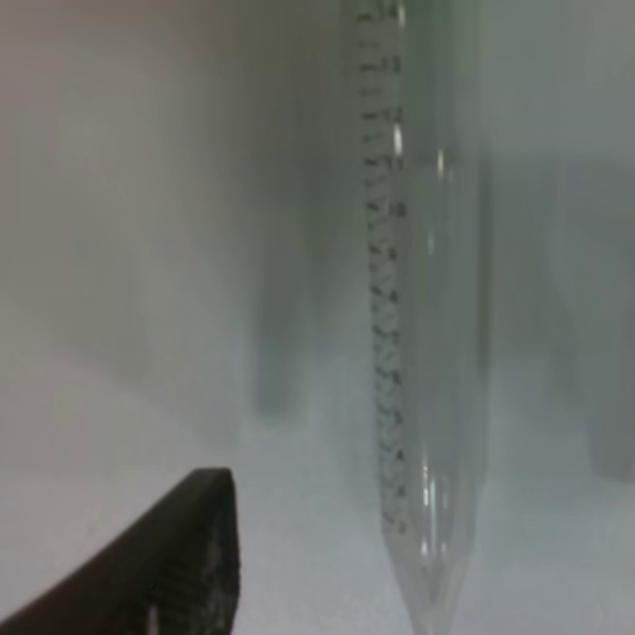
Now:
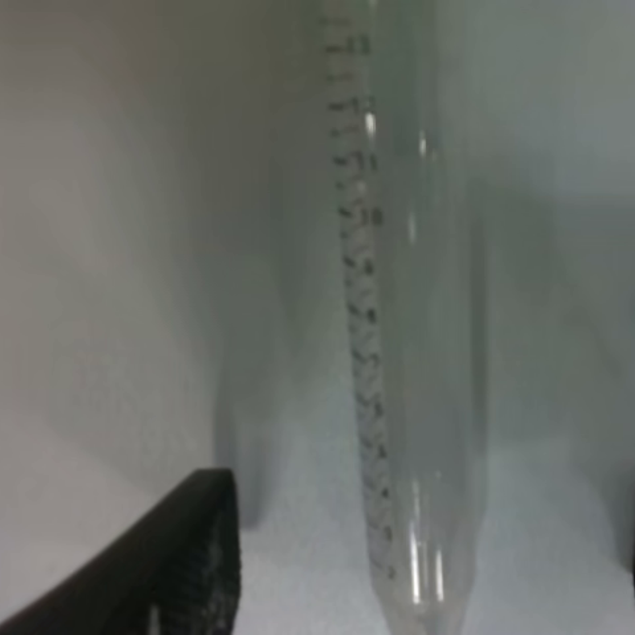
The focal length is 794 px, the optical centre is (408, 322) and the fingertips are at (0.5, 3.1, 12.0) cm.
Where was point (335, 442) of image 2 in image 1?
[351, 394]
